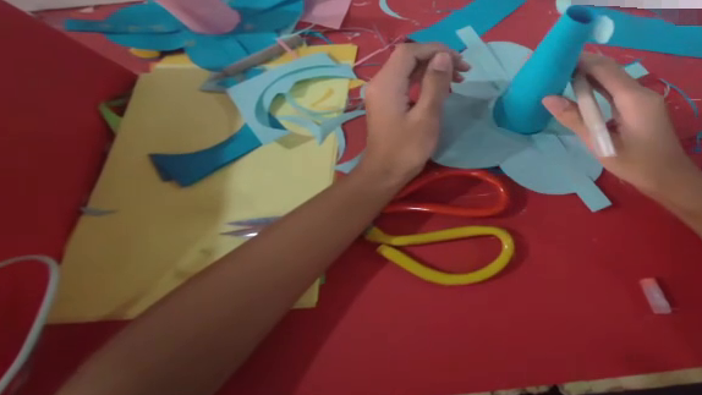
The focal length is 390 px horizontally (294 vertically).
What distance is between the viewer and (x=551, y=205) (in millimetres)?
305

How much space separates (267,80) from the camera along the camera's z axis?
0.437 metres

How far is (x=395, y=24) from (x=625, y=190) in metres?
0.350

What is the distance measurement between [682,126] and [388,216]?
29.6 cm

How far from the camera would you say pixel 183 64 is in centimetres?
48.9

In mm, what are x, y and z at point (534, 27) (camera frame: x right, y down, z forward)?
(193, -246, 362)

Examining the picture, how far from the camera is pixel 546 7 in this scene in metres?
0.365

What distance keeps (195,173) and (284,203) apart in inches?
3.93

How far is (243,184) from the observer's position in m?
0.414

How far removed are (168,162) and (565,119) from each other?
1.241 ft

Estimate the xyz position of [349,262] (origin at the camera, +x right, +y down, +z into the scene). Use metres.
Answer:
(0.002, 0.068, 0.354)

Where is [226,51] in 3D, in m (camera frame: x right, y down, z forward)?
(-0.142, -0.221, 0.480)

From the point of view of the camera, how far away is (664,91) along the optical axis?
295 mm

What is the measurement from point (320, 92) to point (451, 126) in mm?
159

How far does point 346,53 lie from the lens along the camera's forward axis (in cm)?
42.9

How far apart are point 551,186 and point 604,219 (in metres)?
0.056

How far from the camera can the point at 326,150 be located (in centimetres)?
39.7

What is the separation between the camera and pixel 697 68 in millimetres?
290
